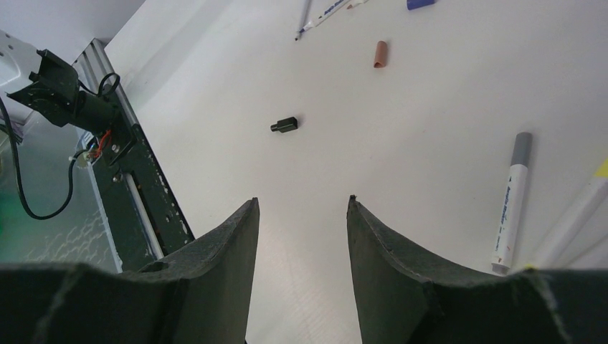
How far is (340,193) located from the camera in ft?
1.091

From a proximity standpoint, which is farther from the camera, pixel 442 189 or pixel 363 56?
pixel 363 56

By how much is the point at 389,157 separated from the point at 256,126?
0.187 m

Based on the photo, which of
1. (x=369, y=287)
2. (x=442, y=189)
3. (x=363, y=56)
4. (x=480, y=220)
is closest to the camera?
(x=369, y=287)

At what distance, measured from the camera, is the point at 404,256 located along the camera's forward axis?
0.083m

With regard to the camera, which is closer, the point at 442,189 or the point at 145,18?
the point at 442,189

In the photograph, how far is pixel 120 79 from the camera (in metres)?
0.621

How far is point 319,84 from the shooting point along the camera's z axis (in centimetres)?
39.1

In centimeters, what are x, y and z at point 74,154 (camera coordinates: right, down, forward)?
(-45.9, -3.5, 60.4)

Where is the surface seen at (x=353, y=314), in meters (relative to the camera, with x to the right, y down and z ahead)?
(0.044, 0.133, 0.288)

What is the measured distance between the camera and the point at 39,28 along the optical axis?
67.3cm

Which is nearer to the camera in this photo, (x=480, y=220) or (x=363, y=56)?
(x=480, y=220)

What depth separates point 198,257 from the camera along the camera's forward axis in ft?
0.268

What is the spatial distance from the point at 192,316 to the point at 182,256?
0.98 inches

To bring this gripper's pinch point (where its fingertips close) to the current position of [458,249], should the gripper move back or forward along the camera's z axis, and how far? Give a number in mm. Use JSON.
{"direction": "forward", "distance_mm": 117}

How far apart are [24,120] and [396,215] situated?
923mm

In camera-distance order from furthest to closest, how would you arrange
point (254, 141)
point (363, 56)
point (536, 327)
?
point (254, 141)
point (363, 56)
point (536, 327)

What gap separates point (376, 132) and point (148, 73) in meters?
0.469

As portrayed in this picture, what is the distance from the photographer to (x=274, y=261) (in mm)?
341

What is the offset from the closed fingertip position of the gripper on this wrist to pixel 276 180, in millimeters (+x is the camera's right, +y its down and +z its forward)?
(-35, -7, 225)

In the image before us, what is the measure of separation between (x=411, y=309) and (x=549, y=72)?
31.9 centimetres

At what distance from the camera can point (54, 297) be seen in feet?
0.106

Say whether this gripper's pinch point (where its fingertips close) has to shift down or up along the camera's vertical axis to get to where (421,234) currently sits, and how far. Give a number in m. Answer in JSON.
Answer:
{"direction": "down", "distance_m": 0.041}

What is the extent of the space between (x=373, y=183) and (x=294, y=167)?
0.325ft

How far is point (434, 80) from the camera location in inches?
12.81

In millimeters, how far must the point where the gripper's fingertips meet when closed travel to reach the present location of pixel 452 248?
183

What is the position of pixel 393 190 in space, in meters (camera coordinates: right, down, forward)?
(0.087, 0.018, 0.308)
